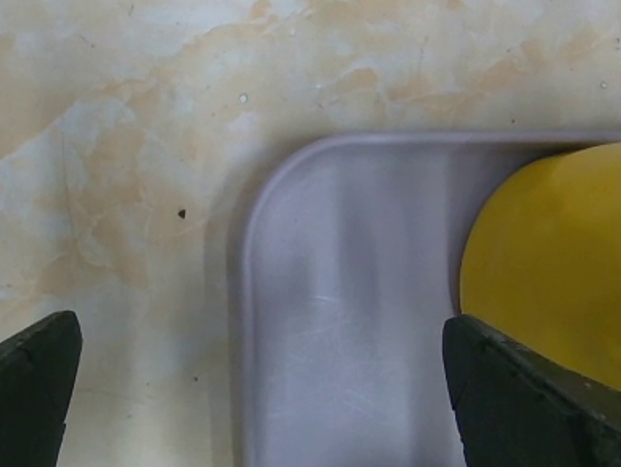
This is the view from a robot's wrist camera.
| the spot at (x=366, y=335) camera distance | 0.19 metres. |
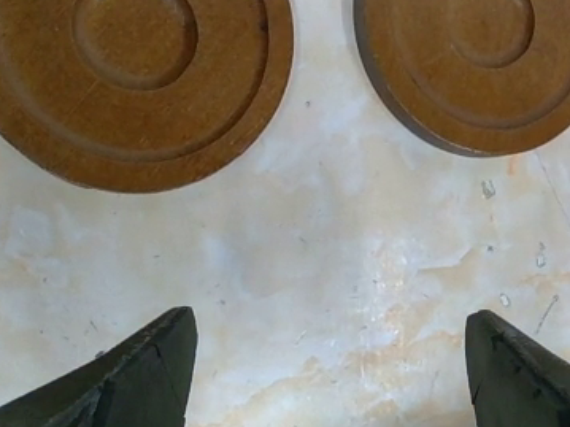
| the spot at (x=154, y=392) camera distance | 0.12 metres. |
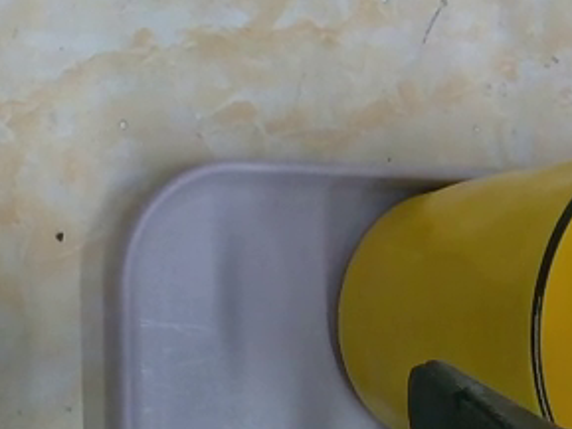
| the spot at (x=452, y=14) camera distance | 0.28 metres. |
